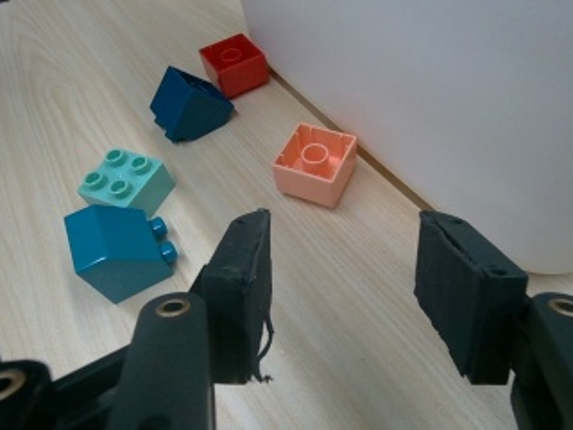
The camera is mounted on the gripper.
Given the point at 94,199 and the point at 401,51, the farther one from the lens is the point at 94,199.
Measured point to point, the point at 536,33 and the point at 486,151 are 4 centimetres apart.
Looking through the camera, the point at 486,151 is about 13 centimetres away.
